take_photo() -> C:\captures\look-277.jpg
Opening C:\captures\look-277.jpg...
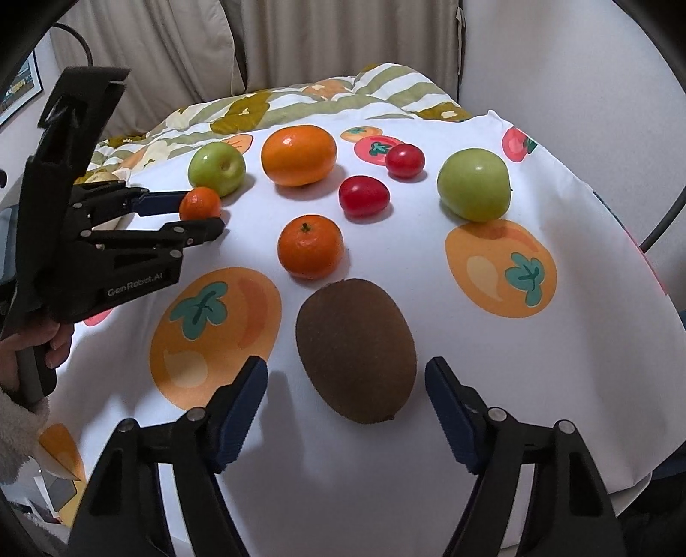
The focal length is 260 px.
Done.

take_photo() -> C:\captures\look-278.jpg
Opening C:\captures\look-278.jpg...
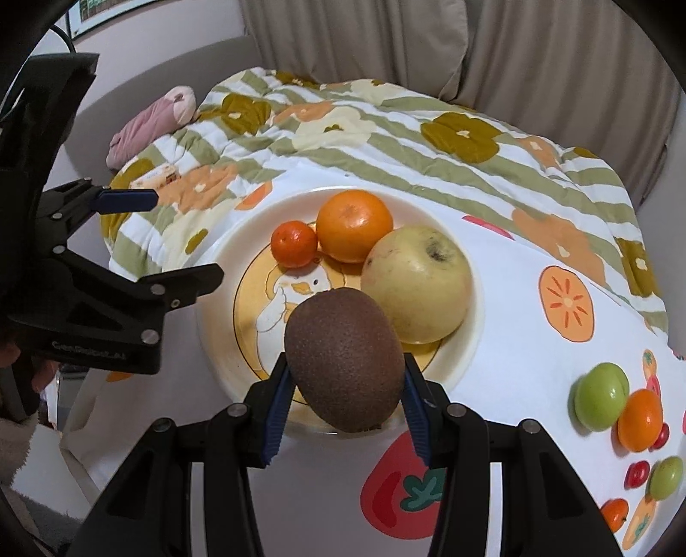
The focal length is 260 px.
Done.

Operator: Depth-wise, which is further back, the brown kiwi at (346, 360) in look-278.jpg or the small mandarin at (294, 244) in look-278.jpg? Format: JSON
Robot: {"result": "small mandarin"}
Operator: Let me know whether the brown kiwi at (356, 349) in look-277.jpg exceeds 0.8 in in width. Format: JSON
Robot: {"result": true}
